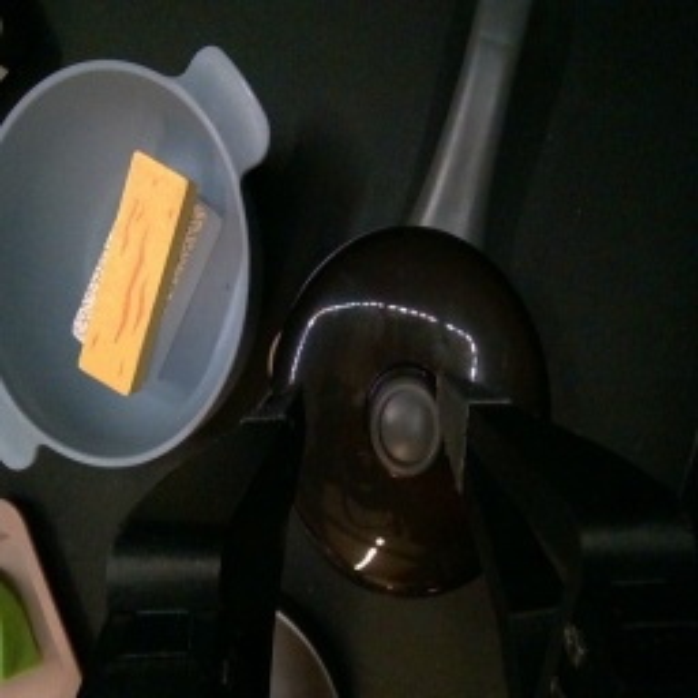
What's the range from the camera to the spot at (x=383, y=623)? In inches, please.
Approximately 8.5 inches.

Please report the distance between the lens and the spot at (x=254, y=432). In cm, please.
Approximately 11.3 centimetres.

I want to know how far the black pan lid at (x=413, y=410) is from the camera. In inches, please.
Approximately 5.7 inches.

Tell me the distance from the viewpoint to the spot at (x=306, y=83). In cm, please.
Approximately 20.3 centimetres.

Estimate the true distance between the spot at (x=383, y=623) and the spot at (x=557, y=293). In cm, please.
Approximately 14.7 centimetres.

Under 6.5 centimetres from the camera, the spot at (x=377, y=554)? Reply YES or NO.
NO.

